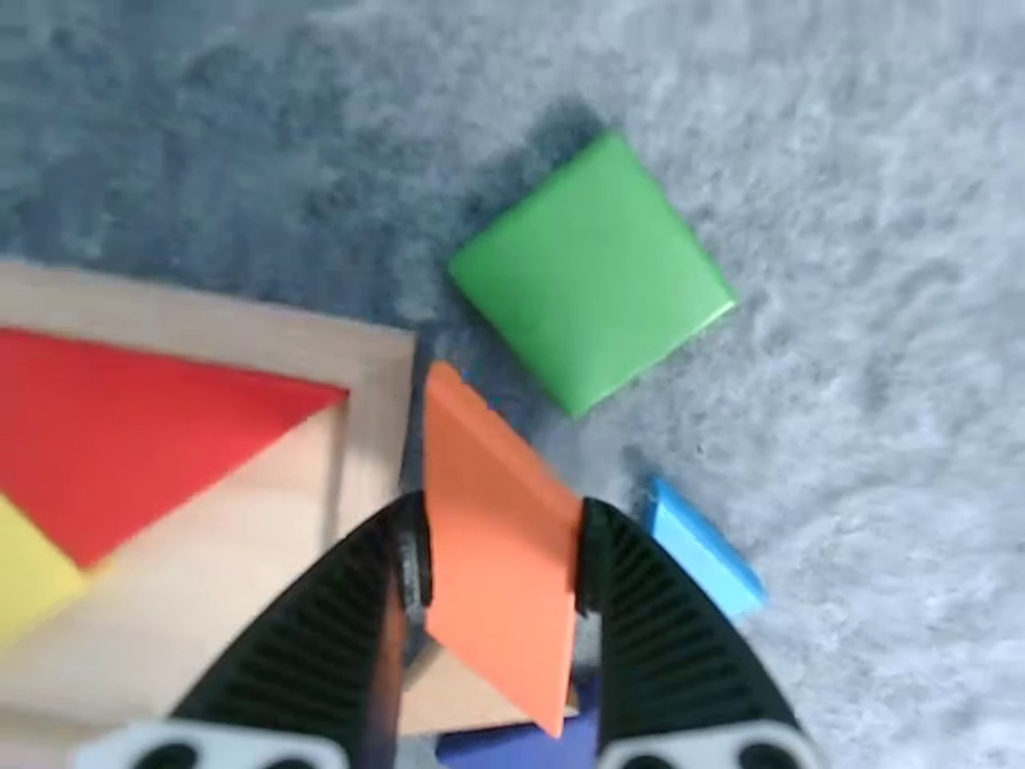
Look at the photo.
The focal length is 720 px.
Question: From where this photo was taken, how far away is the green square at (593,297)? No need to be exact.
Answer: 12 cm

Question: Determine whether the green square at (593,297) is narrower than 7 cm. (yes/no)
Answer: Yes

